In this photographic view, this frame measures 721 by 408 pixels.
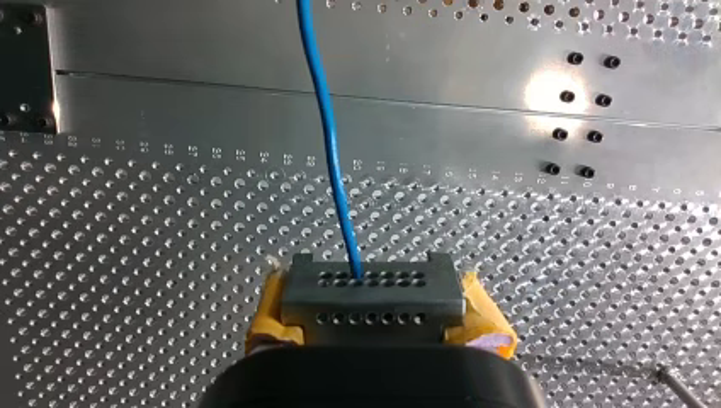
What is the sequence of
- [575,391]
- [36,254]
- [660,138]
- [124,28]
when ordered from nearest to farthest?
[124,28] → [660,138] → [36,254] → [575,391]

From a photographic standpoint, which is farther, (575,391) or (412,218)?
(575,391)

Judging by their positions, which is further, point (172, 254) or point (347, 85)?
point (172, 254)

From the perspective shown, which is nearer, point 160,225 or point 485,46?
point 485,46

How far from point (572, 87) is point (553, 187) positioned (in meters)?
0.09

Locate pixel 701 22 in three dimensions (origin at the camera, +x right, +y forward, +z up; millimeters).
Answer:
(269, 406, 155)

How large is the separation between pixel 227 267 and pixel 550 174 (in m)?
0.30

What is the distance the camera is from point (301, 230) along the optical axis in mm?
457

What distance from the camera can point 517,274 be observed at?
472mm

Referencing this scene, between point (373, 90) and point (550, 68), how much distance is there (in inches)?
5.67

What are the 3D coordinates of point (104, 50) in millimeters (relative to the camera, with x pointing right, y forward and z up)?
(-205, 409, 134)

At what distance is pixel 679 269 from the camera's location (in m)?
0.47

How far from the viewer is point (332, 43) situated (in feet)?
1.34

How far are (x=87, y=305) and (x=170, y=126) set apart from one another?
0.624 ft

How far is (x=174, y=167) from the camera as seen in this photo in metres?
0.44

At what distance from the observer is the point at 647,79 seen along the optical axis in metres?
0.42

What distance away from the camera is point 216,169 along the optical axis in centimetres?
43.9

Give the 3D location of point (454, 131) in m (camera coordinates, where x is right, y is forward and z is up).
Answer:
(0.078, 0.431, 0.073)

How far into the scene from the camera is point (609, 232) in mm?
460

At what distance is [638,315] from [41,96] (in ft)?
1.83

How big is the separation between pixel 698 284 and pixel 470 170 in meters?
0.24

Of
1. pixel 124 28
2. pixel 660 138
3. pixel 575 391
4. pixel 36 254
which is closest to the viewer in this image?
pixel 124 28

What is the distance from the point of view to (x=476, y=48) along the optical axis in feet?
1.35
